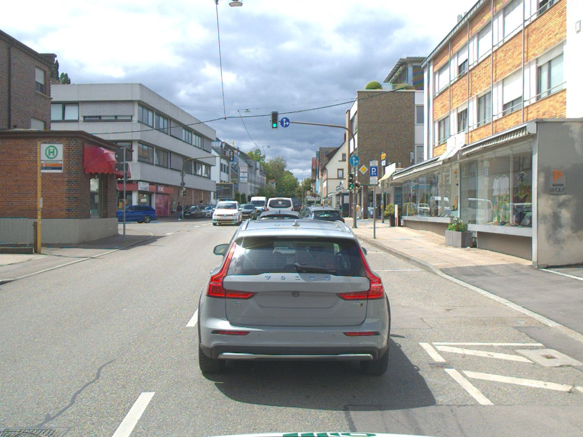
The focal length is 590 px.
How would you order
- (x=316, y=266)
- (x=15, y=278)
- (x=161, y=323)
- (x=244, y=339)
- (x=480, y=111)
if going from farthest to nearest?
(x=480, y=111), (x=15, y=278), (x=161, y=323), (x=316, y=266), (x=244, y=339)

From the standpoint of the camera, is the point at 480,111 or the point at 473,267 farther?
the point at 480,111

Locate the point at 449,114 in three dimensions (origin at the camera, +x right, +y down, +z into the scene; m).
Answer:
(8.73, -5.51, 32.47)

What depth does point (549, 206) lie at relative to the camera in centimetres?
1408

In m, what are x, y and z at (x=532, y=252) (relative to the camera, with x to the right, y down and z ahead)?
(6.30, 0.84, 15.29)

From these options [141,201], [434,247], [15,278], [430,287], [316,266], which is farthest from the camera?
[141,201]

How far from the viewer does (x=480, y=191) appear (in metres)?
19.8

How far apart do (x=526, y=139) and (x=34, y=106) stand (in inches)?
1128

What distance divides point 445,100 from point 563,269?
20.7 metres

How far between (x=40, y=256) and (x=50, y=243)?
161 inches

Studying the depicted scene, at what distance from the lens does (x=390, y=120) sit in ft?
171

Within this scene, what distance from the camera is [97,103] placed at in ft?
186

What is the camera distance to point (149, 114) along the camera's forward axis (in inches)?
2374

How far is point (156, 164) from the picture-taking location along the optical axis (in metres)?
67.0

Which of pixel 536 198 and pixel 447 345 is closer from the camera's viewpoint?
pixel 447 345

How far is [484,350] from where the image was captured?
22.3 ft

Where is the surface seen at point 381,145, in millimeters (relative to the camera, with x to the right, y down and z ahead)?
(8007, -6164, 52027)

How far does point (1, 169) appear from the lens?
2305 centimetres

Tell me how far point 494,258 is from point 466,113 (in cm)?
1554

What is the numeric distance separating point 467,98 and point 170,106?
4356 centimetres

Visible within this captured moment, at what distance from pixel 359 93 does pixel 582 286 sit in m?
42.5

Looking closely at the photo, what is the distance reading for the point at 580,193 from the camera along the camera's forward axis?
1407cm

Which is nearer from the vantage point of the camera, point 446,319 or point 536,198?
point 446,319
